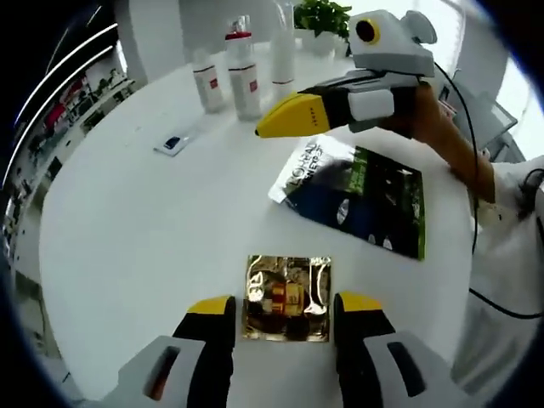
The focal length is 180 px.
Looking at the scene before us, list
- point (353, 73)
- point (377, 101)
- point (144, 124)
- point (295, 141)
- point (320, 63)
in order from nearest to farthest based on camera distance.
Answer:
point (377, 101)
point (353, 73)
point (295, 141)
point (144, 124)
point (320, 63)

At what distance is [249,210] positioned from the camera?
0.160 m

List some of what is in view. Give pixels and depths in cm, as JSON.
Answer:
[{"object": "round white table", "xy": [127, 221], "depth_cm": 15.5}, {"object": "gold foil sachet", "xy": [287, 287], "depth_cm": 12.5}]

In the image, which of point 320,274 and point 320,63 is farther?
point 320,63

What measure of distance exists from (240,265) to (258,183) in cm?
8.2

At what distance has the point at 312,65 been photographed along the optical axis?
0.426 metres

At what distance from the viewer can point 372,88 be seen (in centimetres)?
8.7

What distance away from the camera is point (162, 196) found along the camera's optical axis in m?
0.170

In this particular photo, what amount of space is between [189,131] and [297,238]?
22.8cm

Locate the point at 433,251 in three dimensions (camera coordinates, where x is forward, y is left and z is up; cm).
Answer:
(13.4, -16.0, -3.8)

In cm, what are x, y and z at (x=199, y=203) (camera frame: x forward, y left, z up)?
(16.5, 8.0, 1.1)

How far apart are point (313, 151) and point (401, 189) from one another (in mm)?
111

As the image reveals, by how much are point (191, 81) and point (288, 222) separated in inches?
21.72

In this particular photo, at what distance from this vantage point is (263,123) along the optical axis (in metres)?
0.112

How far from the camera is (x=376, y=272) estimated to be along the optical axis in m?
0.130

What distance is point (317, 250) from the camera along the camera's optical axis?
0.141 m

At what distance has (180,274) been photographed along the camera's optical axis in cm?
13.0

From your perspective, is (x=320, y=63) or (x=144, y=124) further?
(x=320, y=63)
